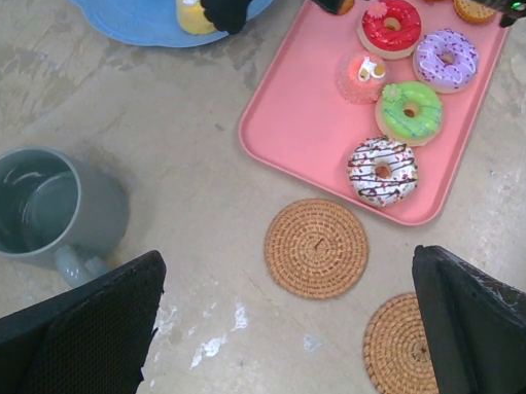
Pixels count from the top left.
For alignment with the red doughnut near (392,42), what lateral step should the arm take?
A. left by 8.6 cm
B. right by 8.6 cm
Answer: B.
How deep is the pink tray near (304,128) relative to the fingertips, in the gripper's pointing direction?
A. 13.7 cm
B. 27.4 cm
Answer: B.
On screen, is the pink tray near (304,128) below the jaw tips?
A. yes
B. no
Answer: B.
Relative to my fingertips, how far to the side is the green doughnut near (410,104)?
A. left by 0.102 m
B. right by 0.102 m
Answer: B.
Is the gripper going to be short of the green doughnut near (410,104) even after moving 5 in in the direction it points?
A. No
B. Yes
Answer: B.
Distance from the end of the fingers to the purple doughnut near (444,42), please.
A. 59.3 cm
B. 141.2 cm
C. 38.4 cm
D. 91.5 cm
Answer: C.
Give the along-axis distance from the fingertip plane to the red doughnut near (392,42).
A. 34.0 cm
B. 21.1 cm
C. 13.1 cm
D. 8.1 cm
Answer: A.
